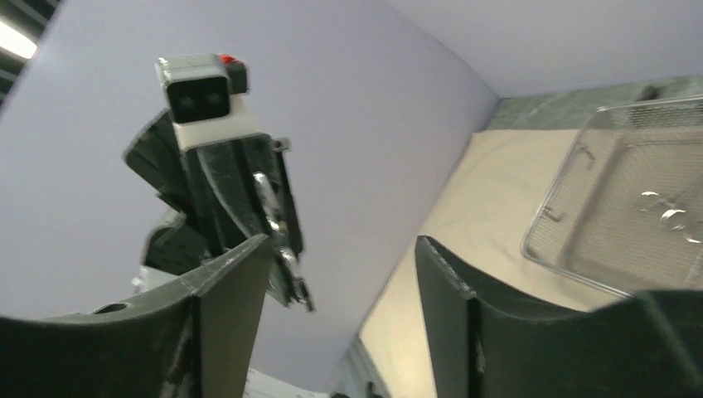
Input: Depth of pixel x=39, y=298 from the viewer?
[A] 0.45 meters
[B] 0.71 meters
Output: [B] 0.71 meters
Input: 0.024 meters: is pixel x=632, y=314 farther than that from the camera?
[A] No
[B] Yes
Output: [B] Yes
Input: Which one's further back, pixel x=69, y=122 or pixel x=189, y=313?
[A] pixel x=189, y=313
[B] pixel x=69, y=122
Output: [B] pixel x=69, y=122
